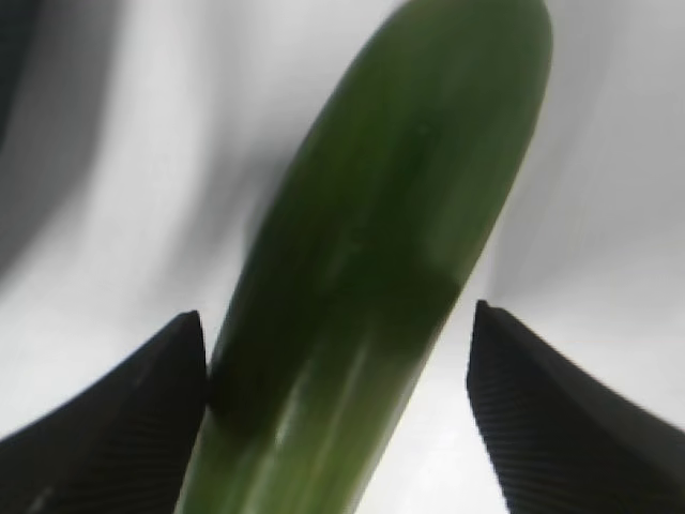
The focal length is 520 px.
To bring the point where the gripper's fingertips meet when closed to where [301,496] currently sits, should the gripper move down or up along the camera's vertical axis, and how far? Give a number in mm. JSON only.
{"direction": "down", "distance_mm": 29}

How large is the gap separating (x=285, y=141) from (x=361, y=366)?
6.6 cm

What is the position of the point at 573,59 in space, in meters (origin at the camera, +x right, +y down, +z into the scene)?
(0.055, -0.043, 0.127)

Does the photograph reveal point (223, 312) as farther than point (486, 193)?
Yes

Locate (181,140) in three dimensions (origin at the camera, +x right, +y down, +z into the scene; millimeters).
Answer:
(-46, -27, 148)

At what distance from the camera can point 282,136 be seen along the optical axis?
0.468 ft

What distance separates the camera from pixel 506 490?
0.10 meters

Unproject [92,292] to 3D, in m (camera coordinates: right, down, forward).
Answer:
(-0.079, 0.017, 0.165)

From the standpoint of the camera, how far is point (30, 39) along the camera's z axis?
0.14 meters

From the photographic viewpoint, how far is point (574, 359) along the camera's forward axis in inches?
5.68

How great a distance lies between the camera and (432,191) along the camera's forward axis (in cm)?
10.6

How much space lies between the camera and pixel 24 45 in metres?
0.14

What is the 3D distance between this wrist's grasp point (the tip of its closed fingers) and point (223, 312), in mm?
52

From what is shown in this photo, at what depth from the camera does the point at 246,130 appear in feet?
0.47

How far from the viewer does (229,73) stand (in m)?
0.14

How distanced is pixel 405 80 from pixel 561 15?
0.160 feet

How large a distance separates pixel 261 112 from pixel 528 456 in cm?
10.3

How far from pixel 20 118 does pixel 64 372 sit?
0.08 m

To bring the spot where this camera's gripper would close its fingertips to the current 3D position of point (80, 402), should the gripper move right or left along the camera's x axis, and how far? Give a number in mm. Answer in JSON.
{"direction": "left", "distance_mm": 39}

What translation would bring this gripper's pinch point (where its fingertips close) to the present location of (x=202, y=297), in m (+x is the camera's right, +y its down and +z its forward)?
(-0.042, -0.008, 0.038)

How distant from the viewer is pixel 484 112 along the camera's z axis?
107mm

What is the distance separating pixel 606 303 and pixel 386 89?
84 millimetres

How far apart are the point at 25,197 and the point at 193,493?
0.343ft

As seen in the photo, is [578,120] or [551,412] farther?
[578,120]

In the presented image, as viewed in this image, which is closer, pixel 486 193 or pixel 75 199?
pixel 486 193

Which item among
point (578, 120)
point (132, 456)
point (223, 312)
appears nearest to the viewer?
point (132, 456)

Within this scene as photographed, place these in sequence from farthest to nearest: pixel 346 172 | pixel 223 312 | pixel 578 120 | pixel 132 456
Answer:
pixel 223 312 > pixel 578 120 > pixel 346 172 > pixel 132 456
